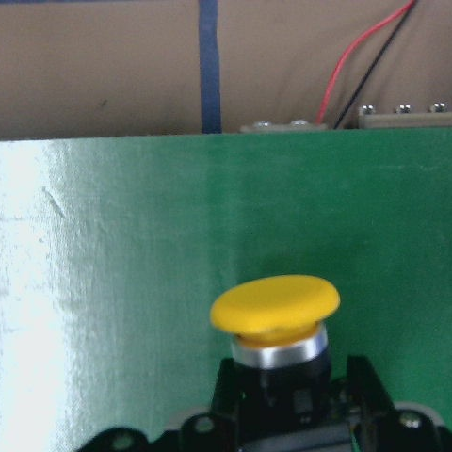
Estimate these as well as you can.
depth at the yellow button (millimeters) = 136
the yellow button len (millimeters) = 43
